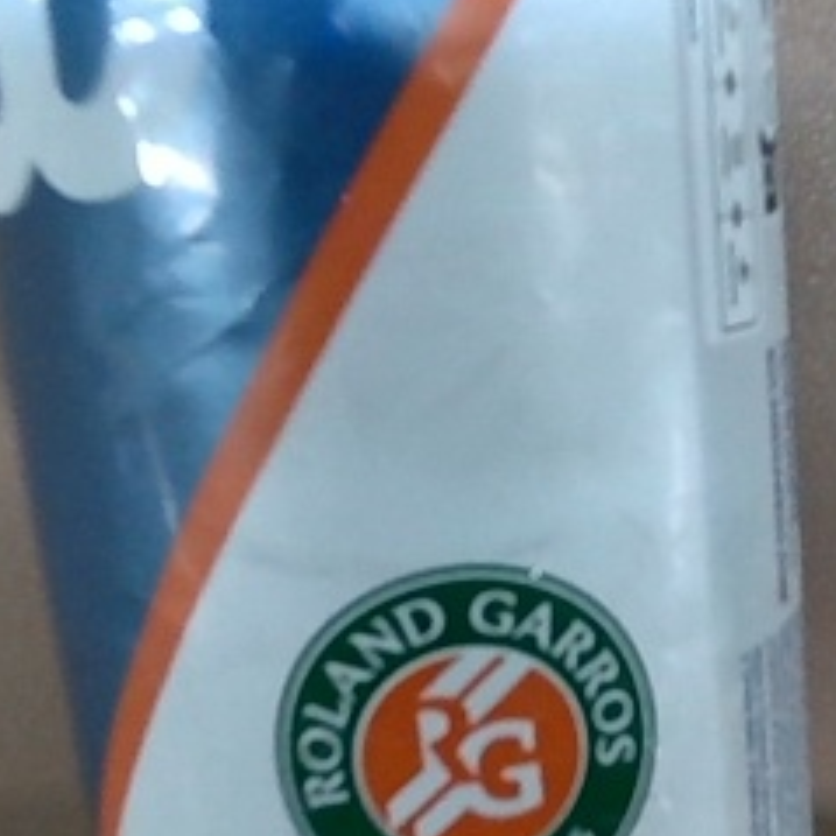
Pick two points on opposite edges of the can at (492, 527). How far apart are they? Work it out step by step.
Actual size ≈ 6.4 cm
Endpoints: (43, 550), (794, 513)
Size in pixels = √((794 - 43)² + (550 - 513)²) = 752 px
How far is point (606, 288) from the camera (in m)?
0.10
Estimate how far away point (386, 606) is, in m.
0.10
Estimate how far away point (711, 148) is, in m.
0.10
